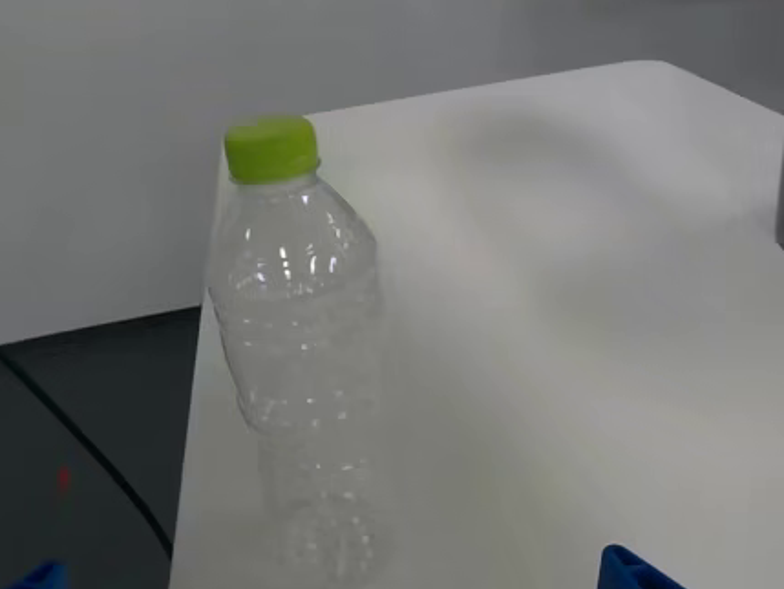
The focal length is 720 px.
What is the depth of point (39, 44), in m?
1.582
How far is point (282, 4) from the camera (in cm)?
161.7
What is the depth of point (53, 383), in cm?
183.7
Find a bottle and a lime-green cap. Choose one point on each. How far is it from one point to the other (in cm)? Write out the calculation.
Bottle: at (291, 284), depth: about 24.2 cm
Lime-green cap: at (264, 150), depth: about 23.0 cm
Difference across the image: about 4.2 cm
Depth difference = 24.2 - 23.0 = 1.2 cm
Total distance = sqrt(difference across the image^2 + depth difference^2) = sqrt(4.2^2 + 1.2^2) = 4.4 cm
